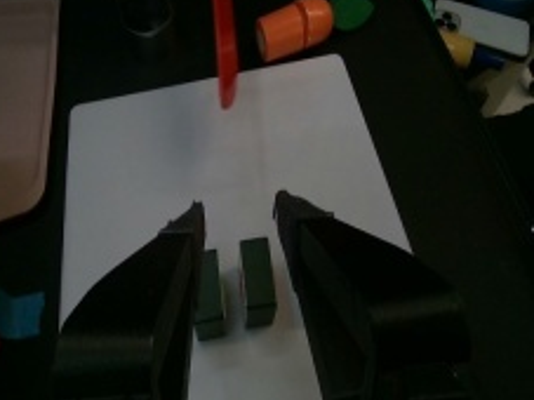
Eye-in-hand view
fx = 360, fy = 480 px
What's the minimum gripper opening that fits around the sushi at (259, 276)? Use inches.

0.8 in

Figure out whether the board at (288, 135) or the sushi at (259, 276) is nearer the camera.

the sushi

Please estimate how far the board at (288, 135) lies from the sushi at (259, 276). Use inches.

4.7 in

